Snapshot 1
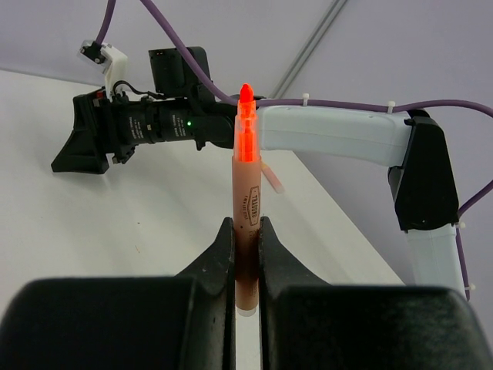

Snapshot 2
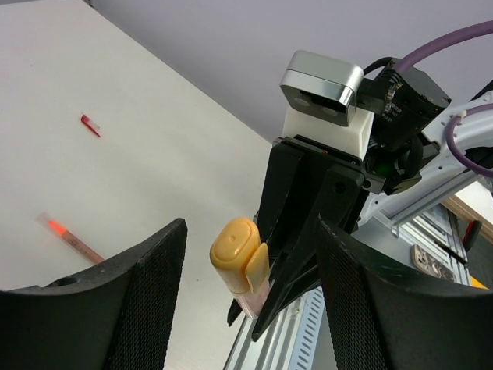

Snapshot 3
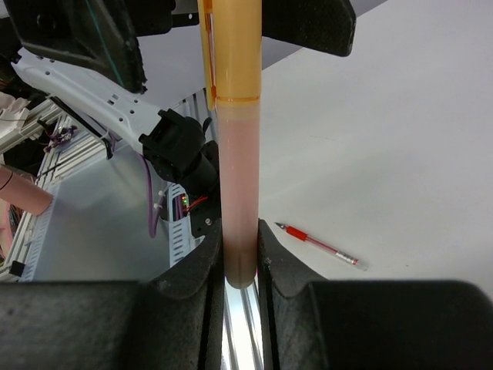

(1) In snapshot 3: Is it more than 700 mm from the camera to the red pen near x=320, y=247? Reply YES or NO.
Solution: NO.
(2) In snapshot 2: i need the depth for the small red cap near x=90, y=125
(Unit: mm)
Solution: 535
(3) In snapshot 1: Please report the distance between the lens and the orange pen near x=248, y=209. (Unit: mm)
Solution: 114
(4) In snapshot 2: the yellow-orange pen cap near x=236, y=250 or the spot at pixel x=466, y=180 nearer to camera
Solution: yellow-orange pen cap near x=236, y=250
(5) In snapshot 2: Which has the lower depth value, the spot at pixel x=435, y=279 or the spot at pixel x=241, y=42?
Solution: spot at pixel x=435, y=279
